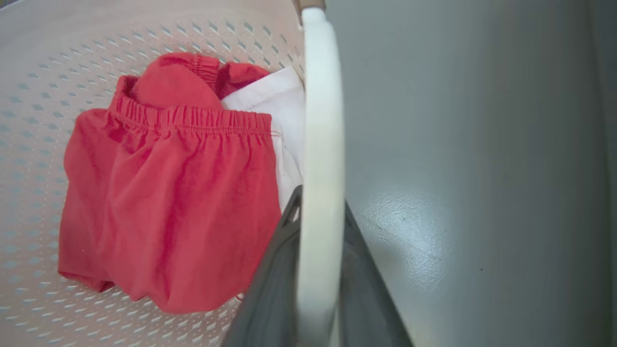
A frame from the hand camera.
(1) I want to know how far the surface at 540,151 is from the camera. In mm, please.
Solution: ~164 mm
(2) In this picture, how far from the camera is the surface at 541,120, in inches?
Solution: ~6.5 in
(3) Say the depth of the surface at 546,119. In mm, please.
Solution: ~162 mm
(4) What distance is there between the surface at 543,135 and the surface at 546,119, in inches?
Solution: ~0.5 in
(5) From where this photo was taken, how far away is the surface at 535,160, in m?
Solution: ~0.164 m
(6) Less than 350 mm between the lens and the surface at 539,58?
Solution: Yes
